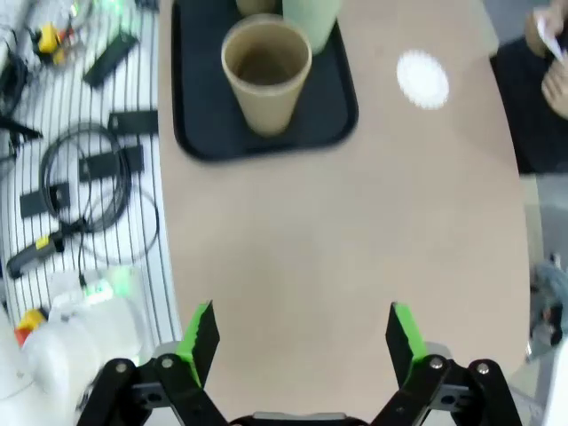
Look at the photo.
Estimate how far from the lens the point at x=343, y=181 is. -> Around 44.4 centimeters.
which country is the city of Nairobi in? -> Kenya
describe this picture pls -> A black and green gripper is over a light tan table with cups on a dark tray and a small white disc, with cables and equipment to the left and a person's hands at the upper right.
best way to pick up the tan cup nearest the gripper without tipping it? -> Grip gently around its sides
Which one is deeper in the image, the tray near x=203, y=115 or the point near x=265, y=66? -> It would be the tray.
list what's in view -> Some cups, a dark tray, a white round item, a table, coiled black cable, a gripper with black and green fingers, and part of a person.
